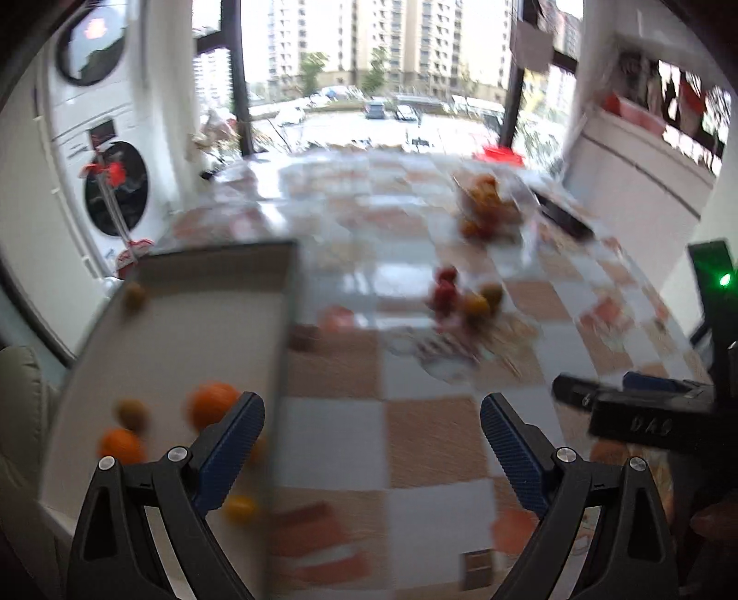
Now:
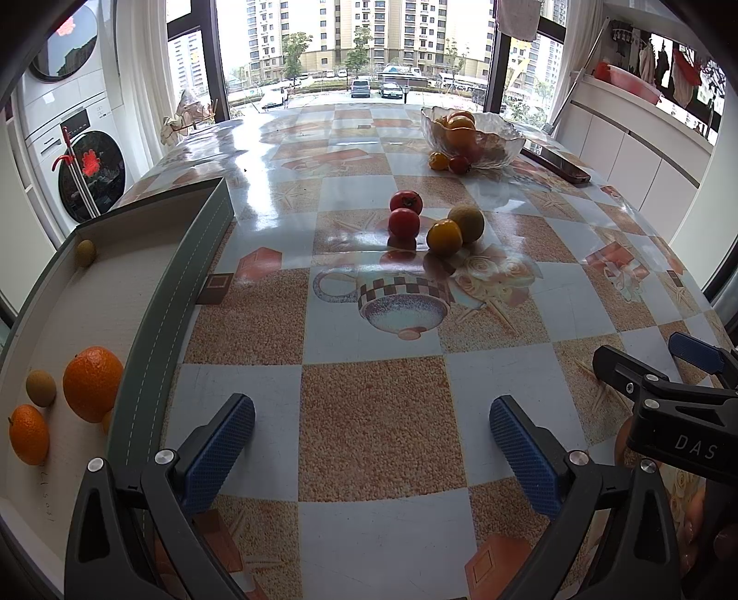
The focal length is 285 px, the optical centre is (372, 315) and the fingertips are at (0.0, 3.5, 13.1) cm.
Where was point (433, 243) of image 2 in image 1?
[468, 313]
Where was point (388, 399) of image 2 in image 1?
[439, 422]
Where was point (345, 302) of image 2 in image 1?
[407, 355]
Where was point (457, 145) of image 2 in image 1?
[484, 214]
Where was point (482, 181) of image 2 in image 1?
[502, 246]
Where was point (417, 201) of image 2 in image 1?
[456, 276]
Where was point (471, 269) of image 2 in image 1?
[492, 331]
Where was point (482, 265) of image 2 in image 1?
[500, 328]
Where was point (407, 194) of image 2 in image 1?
[448, 269]
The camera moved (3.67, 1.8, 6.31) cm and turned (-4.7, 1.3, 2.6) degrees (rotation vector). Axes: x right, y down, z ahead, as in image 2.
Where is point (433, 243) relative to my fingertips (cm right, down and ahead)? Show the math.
Same point in image 1: (468, 313)
Lens distortion: small
Corrected for the turn = (468, 313) rotated by (4.7, -1.3, -2.6) degrees = (461, 285)
Parallax in y = 285 - 243 = 42 px
Pixels from centre = 285 - 315 = -30 px
Depth = (focal length * move down - pixels from centre * move ahead) / parallax = (285 * 1.8 - (-30) * 6.31) / 42 = (513 - (-189.3)) / 42 = 702.3 / 42 = 16.7 cm
Right of the camera ~ 3.8 cm
Down from the camera ~ -4.4 cm
From the fingertips = (right, down, depth) - fingertips = (3.8, -4.4, 16.7) - (0.0, 3.5, 13.1) = (3.8, -7.9, 3.6) cm
Between the fingers? no
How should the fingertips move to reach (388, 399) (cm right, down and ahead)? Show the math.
Same point in image 1: (439, 422)
Lens distortion: too large to triangulate
Depth ~ 11.8 cm
Right of the camera = (x - centre x) * depth / focal length = (388 - 372) * 11.8 / 285 = 0.7 cm
Down from the camera = (y - centre y) * depth / focal length = (399 - 315) * 11.8 / 285 = 3.5 cm
From the fingertips = (right, down, depth) - fingertips = (0.7, 3.5, 11.8) - (0.0, 3.5, 13.1) = (0.7, 0.0, -1.3) cm
Between the fingers? yes
